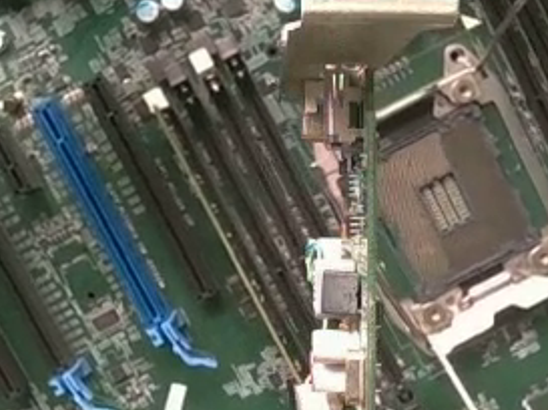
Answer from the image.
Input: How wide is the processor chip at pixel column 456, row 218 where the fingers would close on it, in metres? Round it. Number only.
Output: 0.05
